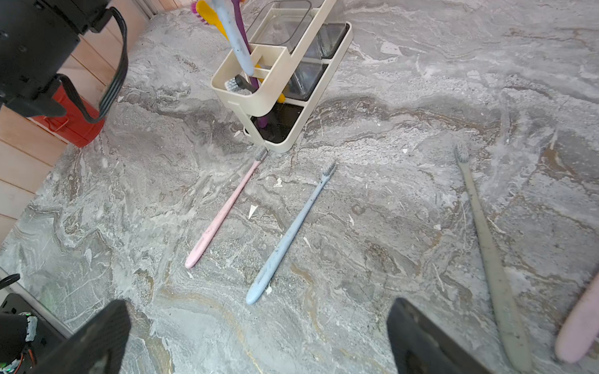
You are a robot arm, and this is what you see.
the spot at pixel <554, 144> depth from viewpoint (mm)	299
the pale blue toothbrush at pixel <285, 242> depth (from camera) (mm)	325
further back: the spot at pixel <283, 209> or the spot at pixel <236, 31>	spot at pixel <283, 209>
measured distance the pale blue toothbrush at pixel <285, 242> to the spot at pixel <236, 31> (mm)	230
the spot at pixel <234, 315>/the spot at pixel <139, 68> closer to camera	spot at pixel <234, 315>
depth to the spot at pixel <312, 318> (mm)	293
